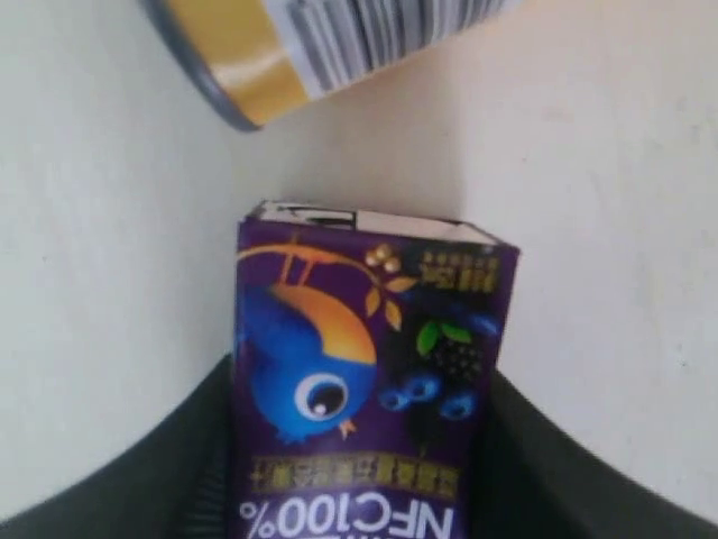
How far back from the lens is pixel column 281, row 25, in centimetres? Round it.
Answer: 8 cm
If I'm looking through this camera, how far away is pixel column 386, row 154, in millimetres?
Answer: 124 mm
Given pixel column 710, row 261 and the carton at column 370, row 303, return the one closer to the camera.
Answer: the carton at column 370, row 303
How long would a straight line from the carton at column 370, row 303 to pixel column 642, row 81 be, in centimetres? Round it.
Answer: 8 cm
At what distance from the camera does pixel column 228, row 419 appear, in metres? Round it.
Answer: 0.09 m
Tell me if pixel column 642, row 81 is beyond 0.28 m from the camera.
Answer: no
